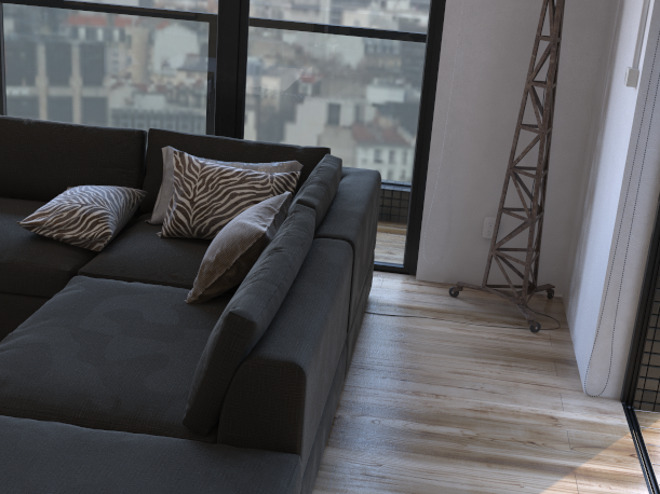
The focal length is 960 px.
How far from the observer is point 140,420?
248 centimetres

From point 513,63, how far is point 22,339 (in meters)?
2.42

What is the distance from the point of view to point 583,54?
13.5 feet

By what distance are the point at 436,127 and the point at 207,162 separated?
113 centimetres

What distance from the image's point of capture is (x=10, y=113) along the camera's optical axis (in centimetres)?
467

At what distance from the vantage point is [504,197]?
13.6ft

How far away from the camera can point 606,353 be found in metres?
3.48

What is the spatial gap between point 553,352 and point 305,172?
125cm

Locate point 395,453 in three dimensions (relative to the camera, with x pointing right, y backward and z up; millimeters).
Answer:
(211, -3067, -662)

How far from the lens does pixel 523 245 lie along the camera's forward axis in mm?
4426

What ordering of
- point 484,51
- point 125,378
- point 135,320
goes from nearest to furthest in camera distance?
point 125,378
point 135,320
point 484,51

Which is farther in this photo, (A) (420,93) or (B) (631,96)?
(A) (420,93)

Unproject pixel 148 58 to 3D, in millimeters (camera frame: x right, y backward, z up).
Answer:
(-847, -4485, 880)

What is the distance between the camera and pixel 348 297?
10.6 ft

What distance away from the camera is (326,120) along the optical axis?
445cm

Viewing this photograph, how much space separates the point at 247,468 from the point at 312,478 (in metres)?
0.46

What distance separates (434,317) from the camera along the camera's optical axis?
4.14 m

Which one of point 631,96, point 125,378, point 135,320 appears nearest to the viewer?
point 125,378

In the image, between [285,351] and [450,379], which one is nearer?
[285,351]

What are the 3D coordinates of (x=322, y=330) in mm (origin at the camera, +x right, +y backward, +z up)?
(-20, -2592, -226)

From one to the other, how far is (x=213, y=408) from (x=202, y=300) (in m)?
0.81

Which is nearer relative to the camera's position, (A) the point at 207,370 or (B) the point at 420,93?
(A) the point at 207,370

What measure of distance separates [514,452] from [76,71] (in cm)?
275
